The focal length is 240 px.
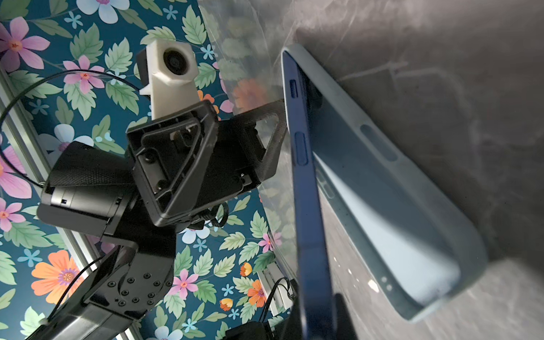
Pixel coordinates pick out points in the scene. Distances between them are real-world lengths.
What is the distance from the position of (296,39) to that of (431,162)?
11.3 cm

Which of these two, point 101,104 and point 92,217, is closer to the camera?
point 92,217

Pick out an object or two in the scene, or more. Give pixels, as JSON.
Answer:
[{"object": "pale blue plastic phone case", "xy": [387, 202]}]

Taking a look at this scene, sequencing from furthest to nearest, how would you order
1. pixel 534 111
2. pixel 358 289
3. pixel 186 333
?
pixel 186 333, pixel 358 289, pixel 534 111

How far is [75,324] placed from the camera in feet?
0.890

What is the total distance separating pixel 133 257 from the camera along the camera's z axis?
10.18 inches

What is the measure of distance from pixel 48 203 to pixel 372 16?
27.2 cm

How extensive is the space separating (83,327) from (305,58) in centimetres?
31.3

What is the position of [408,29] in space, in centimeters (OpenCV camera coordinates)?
(4.5, -4.4, 7.4)

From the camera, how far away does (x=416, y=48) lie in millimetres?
73

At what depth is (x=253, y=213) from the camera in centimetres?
74.3

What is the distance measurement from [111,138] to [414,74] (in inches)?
28.14

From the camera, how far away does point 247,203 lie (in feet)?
2.403

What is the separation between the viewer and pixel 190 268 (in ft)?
2.348

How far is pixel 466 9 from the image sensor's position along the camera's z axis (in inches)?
2.18

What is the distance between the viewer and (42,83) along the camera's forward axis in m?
0.604

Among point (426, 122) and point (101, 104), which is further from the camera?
point (101, 104)

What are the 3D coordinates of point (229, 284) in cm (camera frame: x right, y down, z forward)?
(-11.8, 32.1, 76.0)
